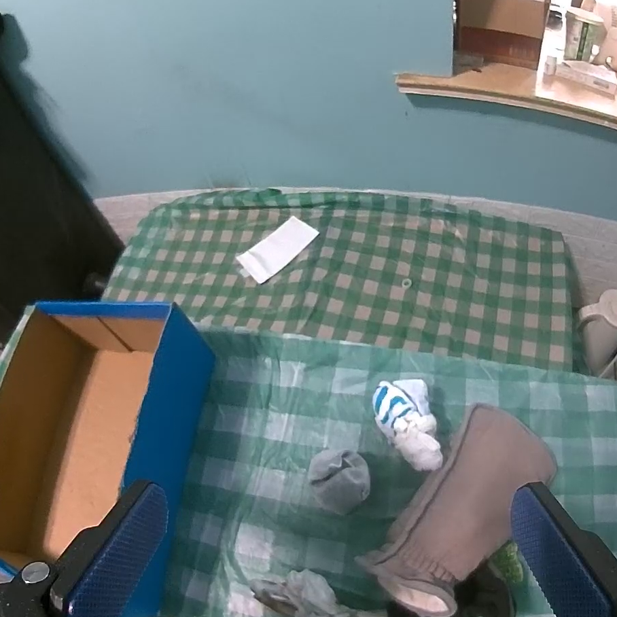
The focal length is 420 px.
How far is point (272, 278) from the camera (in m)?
0.95
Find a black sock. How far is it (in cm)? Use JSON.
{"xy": [481, 605], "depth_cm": 28.8}
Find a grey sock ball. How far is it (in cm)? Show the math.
Pixel: (340, 480)
Edges: (339, 449), (339, 514)
Size in pixels = 514 - 449 = 65 px
True size ≈ 5.9 cm
Depth = focal length · true size / size in pixels = 420 · 5.9 / 65 = 38.1 cm
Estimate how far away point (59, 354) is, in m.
0.46
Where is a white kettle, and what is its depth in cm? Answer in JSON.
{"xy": [610, 330], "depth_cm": 91.8}
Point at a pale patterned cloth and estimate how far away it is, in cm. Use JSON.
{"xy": [342, 615], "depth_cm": 29.7}
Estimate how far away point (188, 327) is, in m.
0.40
